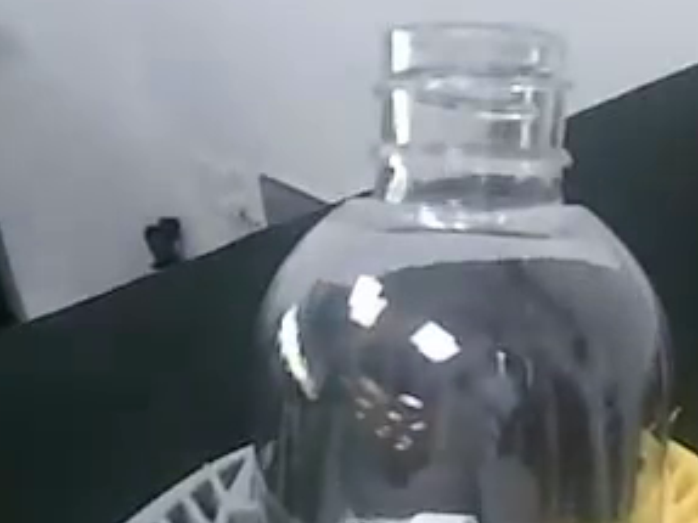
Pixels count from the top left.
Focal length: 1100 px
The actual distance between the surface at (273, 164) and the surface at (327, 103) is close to eighteen centimetres.
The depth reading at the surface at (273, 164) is one hundred forty-four centimetres.
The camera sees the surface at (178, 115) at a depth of one hundred fifty-eight centimetres.
